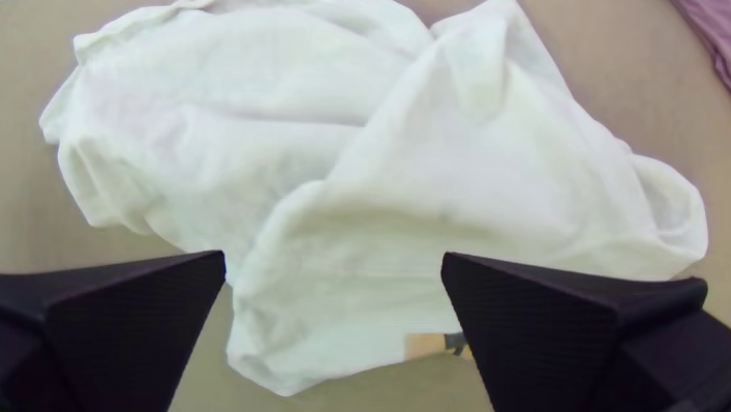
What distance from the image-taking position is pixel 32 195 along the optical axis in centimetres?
25.9

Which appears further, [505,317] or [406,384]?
[406,384]

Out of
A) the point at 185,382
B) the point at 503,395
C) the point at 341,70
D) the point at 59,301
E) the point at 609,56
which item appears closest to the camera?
the point at 59,301

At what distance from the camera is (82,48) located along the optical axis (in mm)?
210

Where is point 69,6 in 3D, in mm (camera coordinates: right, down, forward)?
(-339, -222, 251)

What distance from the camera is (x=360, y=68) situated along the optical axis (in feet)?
0.643

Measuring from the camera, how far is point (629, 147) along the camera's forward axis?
216 millimetres

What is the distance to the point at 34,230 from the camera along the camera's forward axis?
10.24 inches

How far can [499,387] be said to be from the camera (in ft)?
0.258

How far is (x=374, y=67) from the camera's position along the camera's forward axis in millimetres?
197

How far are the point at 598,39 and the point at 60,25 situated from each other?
1.799ft

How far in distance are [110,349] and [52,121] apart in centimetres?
34.0

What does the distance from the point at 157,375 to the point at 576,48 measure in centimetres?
31.0

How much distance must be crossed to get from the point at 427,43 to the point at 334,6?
70 mm

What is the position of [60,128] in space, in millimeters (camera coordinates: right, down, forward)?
(-293, -67, 242)

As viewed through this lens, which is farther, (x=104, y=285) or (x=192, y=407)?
(x=192, y=407)

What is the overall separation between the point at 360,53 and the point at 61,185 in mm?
312

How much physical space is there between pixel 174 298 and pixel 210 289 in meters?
0.021

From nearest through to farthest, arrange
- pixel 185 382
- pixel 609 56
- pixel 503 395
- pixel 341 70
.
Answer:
pixel 503 395 < pixel 341 70 < pixel 609 56 < pixel 185 382

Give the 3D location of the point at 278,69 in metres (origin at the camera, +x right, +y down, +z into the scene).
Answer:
(-0.050, -0.079, 0.192)

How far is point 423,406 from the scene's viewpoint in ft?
0.785

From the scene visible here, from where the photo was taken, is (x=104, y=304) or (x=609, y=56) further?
(x=609, y=56)

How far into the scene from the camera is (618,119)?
222mm
